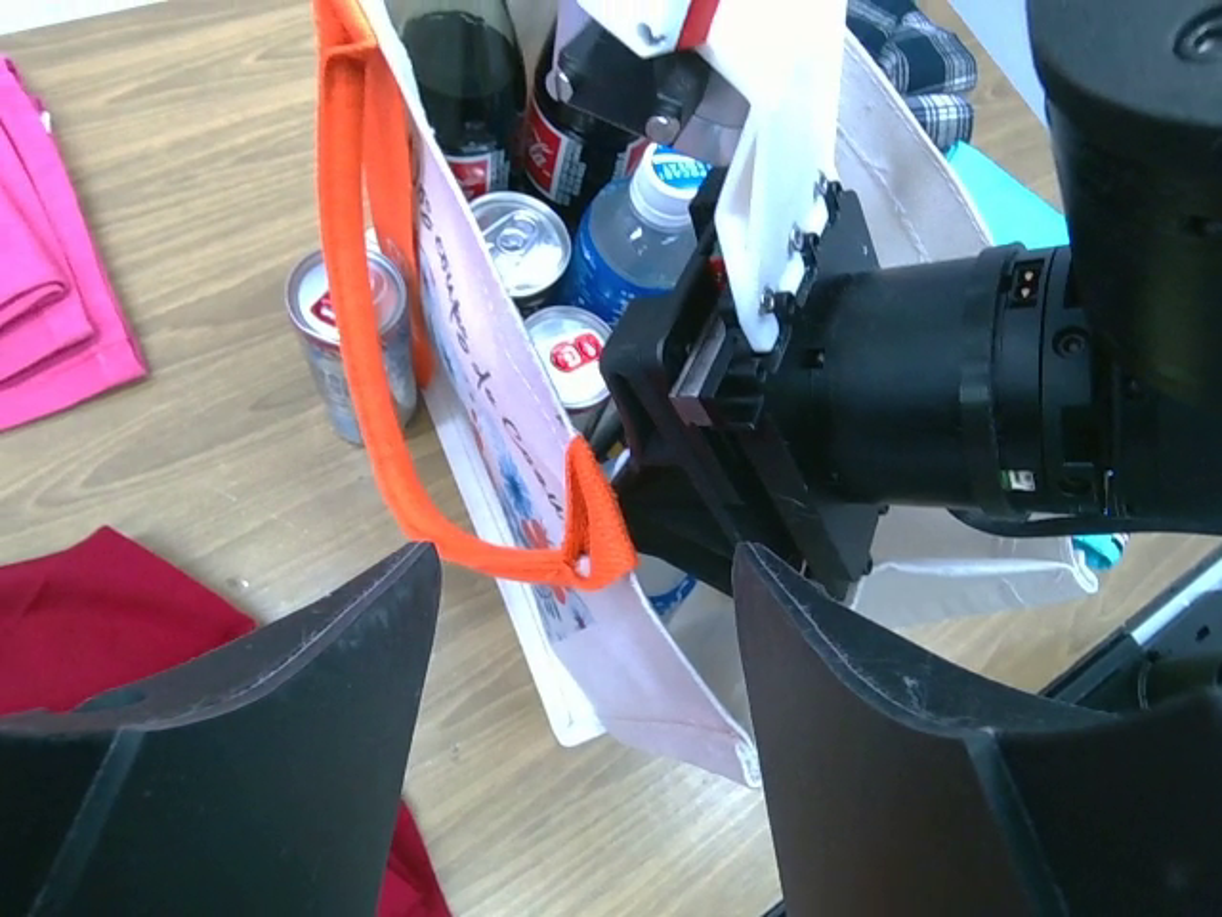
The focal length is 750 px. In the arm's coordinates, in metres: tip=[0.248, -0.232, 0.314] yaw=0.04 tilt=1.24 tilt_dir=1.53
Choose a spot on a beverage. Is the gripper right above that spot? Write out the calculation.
Beverage: pixel (575, 151)
Going straight down, the gripper lands at: (490, 681)
Offset right in the picture ≈ 0.015 m
Offset up in the picture ≈ 0.225 m
Picture right, in the arm's axes = (cos(yaw), sin(yaw)) = (cos(0.04), sin(0.04)) = (0.999, 0.040)
Picture up, in the arm's axes = (-sin(yaw), cos(yaw)) = (-0.040, 0.999)
Move = offset right × picture right + offset up × picture up = 0.015 × (0.999, 0.040) + 0.225 × (-0.040, 0.999) = (0.006, 0.225) m
Goal = tip + move = (0.248, -0.232) + (0.006, 0.225) = (0.254, -0.007) m
Length of the move = √(0.006² + 0.225²) = 0.225 m
Lined up (within 0.02 m)? 0.225 ≥ 0.02, so no
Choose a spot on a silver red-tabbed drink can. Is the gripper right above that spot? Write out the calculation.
Silver red-tabbed drink can: pixel (527, 239)
Going straight down, the gripper lands at: (490, 681)
Offset right in the picture ≈ -0.004 m
Offset up in the picture ≈ 0.185 m
Picture right, in the arm's axes = (cos(yaw), sin(yaw)) = (cos(0.04), sin(0.04)) = (0.999, 0.040)
Picture up, in the arm's axes = (-sin(yaw), cos(yaw)) = (-0.040, 0.999)
Move = offset right × picture right + offset up × picture up = -0.004 × (0.999, 0.040) + 0.185 × (-0.040, 0.999) = (-0.011, 0.185) m
Goal = tip + move = (0.248, -0.232) + (-0.011, 0.185) = (0.237, -0.047) m
Length of the move = √((-0.011)² + 0.185²) = 0.185 m
Lined up (within 0.02 m)? 0.185 ≥ 0.02, so no
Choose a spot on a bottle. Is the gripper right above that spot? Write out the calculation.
Bottle: pixel (461, 42)
Going straight down, the gripper lands at: (490, 681)
Offset right in the picture ≈ -0.039 m
Offset up in the picture ≈ 0.228 m
Picture right, in the arm's axes = (cos(yaw), sin(yaw)) = (cos(0.04), sin(0.04)) = (0.999, 0.040)
Picture up, in the arm's axes = (-sin(yaw), cos(yaw)) = (-0.040, 0.999)
Move = offset right × picture right + offset up × picture up = -0.039 × (0.999, 0.040) + 0.228 × (-0.040, 0.999) = (-0.048, 0.226) m
Goal = tip + move = (0.248, -0.232) + (-0.048, 0.226) = (0.200, -0.006) m
Length of the move = √((-0.048)² + 0.226²) = 0.231 m
Lined up (within 0.02 m)? 0.231 ≥ 0.02, so no
